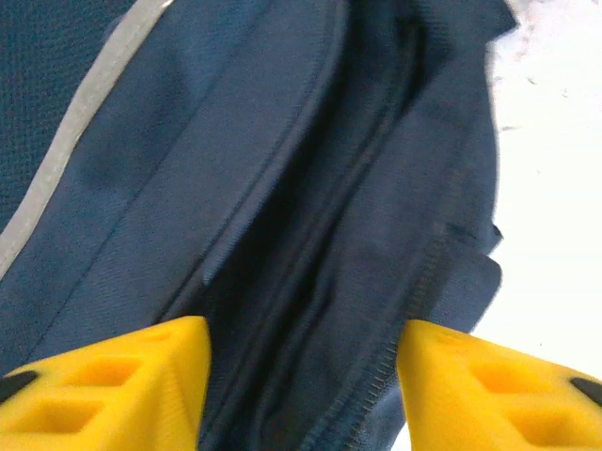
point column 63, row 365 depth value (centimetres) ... 6.7
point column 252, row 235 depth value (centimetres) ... 9.8
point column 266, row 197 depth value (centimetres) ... 9.5
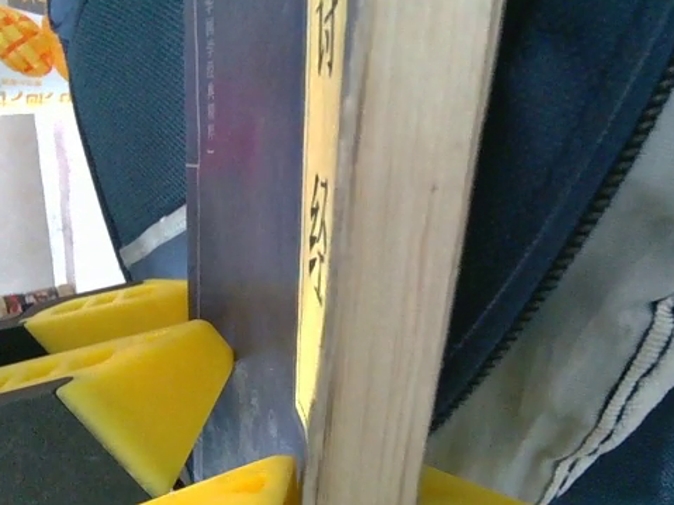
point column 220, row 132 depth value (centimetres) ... 13.4
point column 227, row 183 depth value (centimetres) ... 13.1
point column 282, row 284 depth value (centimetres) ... 10.2
